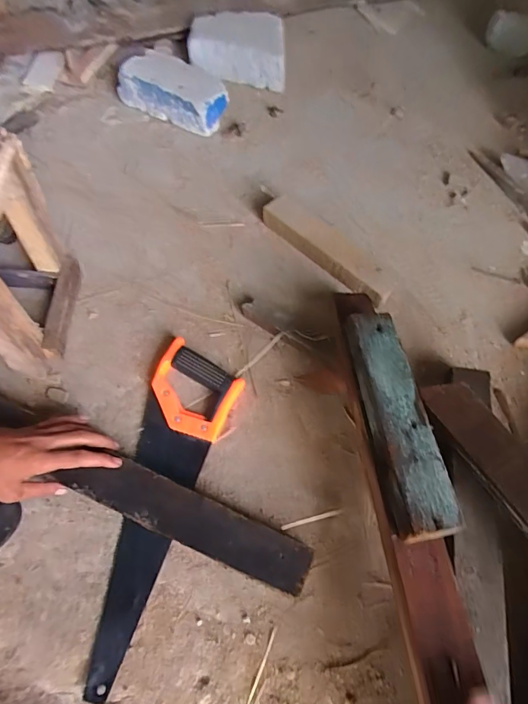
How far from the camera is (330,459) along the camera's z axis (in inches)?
22.21

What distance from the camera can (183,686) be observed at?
0.440 meters

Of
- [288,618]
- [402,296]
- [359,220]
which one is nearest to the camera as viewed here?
[288,618]

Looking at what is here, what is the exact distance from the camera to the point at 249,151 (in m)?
0.914

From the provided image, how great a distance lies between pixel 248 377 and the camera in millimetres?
628

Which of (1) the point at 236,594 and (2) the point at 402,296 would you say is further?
(2) the point at 402,296

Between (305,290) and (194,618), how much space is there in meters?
0.490

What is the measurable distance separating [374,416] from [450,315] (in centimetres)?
29.5

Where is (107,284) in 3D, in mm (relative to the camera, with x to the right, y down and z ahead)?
(-241, -100, 716)

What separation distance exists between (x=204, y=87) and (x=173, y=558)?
81.7 cm

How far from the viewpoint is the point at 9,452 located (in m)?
0.479

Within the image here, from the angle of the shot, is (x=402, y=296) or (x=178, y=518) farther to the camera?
(x=402, y=296)

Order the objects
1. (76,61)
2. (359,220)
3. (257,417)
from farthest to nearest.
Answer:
(76,61), (359,220), (257,417)

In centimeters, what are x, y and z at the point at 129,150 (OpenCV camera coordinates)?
(-25.3, -38.4, 90.9)

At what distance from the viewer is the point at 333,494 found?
21.19 inches

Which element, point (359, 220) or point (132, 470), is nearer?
point (132, 470)

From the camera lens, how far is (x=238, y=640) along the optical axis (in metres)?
0.458

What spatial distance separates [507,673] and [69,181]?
992 millimetres

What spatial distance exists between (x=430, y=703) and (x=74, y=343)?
0.639m

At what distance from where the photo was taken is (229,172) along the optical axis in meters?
0.879

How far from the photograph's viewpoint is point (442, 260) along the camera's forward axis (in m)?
0.763

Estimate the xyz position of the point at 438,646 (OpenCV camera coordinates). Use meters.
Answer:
(0.181, 0.306, 0.389)

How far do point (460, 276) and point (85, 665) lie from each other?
782mm
